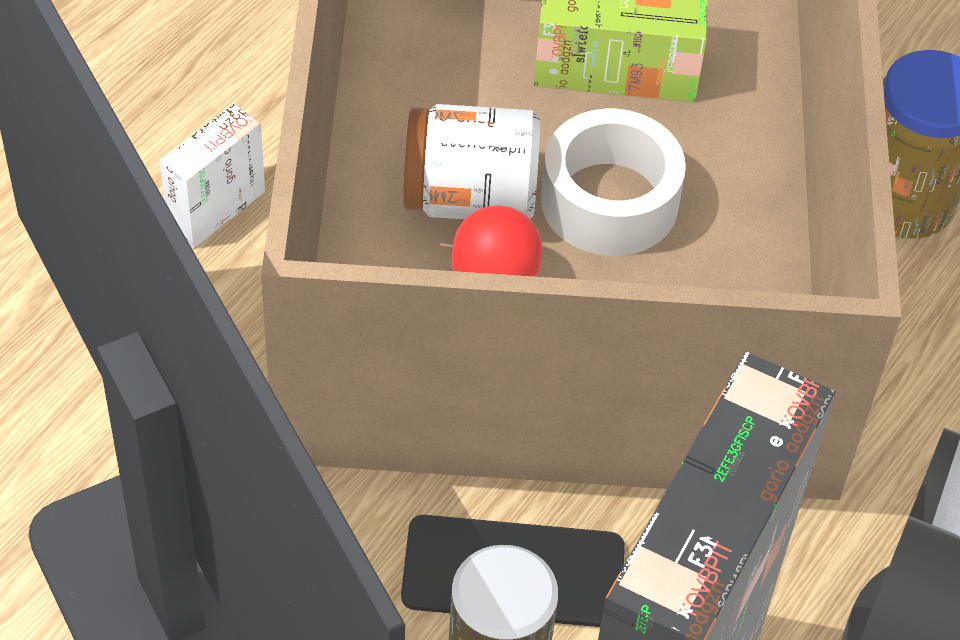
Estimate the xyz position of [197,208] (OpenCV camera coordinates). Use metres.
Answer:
(-0.209, -0.083, 1.600)

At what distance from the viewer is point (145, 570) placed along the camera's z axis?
140.3 cm

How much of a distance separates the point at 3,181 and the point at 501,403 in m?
0.467

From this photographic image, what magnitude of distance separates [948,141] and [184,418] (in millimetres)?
646

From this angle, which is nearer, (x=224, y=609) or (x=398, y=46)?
(x=224, y=609)

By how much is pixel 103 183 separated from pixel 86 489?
37.7cm

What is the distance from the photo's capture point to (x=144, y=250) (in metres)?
1.137

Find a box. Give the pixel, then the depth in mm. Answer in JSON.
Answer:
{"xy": [623, 46], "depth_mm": 1690}

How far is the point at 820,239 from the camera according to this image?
1602 mm

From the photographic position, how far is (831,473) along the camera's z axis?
1496mm

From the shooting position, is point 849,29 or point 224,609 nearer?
point 224,609

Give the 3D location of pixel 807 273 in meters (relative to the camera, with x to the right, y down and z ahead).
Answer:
(0.248, -0.035, 1.638)

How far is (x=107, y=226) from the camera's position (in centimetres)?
121.2

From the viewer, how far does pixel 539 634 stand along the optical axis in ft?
4.361

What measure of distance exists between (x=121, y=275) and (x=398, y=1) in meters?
0.621

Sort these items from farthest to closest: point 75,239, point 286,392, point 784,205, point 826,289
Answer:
point 784,205, point 826,289, point 286,392, point 75,239

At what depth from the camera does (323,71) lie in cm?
157.4

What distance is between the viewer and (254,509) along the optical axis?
1126mm
